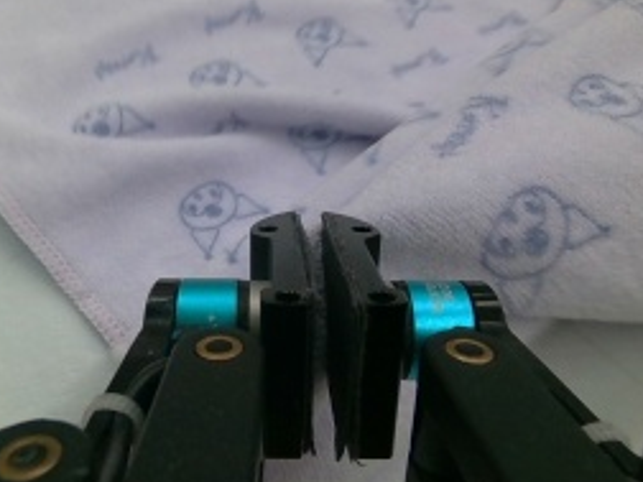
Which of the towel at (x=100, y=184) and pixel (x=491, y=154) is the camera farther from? The towel at (x=100, y=184) is the more distant one.
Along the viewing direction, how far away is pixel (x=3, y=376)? Close to 14.2 cm.
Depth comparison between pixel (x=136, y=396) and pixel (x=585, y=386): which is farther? Pixel (x=585, y=386) sits farther back.
